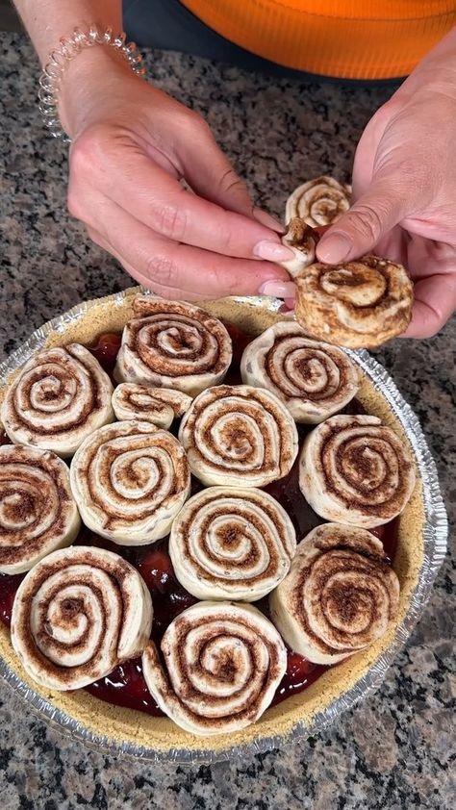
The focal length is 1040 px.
How wide is the uncooked cinnamon roll at <79, 617>, so I know how far to open the claw? [mm] Reply in plain English.
The uncooked cinnamon roll at <79, 617> has a width of 68 mm.

Along the viewing direction, how far away is the uncooked cinnamon roll at <79, 617>? [mm] Reply in plain English.
From where the picture was taken, the uncooked cinnamon roll at <79, 617> is about 478 mm away.

